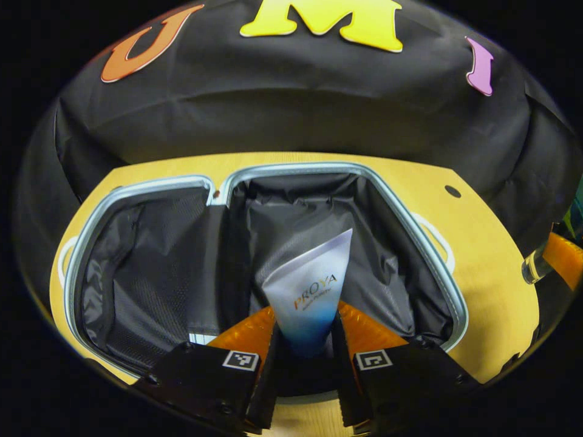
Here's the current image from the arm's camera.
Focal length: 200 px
Operator: So how far is pixel 216,176 from the white squeeze tube seen at 308,290?
[A] 69mm
[B] 149mm
[C] 698mm
[D] 323mm
Robot: D
Operator: I'd like to know which is nearer the camera: the white squeeze tube seen at 308,290 or the pale handle seen at 439,238.
[A] the pale handle
[B] the white squeeze tube
Robot: B
Operator: How far is pixel 446,272 from me, looking through this camera?
[A] 568mm
[B] 276mm
[C] 134mm
Robot: C
Operator: Need to know the nearer one: pixel 370,111 or pixel 200,188.
[A] pixel 370,111
[B] pixel 200,188
Robot: B
